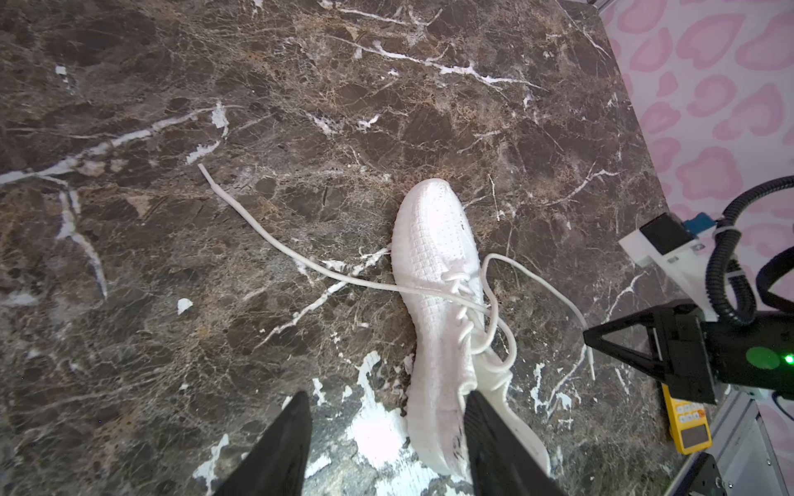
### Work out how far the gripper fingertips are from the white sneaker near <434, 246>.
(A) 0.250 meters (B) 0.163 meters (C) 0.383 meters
(B) 0.163 meters

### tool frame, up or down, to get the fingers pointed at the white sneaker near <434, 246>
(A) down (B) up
(A) down

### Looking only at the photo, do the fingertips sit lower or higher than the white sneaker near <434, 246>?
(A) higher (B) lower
(B) lower

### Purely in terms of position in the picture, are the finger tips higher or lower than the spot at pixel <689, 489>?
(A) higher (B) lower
(A) higher

